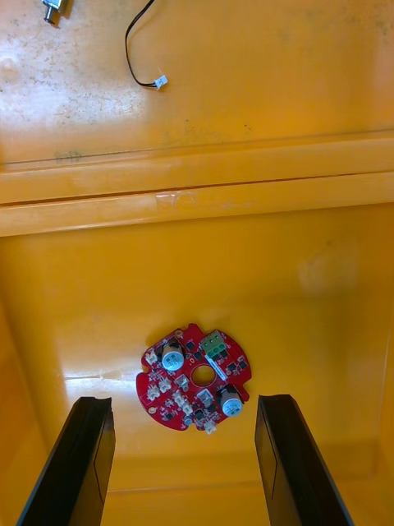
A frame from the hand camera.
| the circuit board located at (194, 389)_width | 0.09 meters. |
